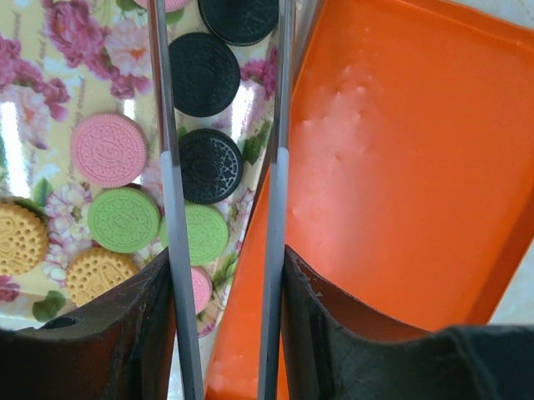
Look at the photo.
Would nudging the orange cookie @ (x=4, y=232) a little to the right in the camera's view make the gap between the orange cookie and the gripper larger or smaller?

smaller

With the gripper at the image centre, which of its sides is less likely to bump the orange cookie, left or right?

right

